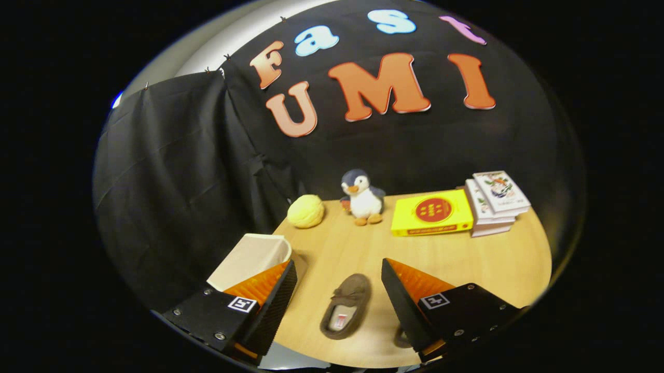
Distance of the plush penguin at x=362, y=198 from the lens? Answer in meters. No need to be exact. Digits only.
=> 0.63
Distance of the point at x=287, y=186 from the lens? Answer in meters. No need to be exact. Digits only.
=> 1.14
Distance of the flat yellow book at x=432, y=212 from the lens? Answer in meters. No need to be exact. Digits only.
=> 0.52
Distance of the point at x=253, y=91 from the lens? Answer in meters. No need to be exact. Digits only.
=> 0.74
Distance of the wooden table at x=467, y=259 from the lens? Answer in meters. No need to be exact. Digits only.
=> 0.35
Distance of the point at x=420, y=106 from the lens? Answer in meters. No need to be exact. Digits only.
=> 0.53
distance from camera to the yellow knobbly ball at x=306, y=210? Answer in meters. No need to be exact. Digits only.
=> 0.70
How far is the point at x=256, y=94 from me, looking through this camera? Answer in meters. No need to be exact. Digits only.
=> 0.75
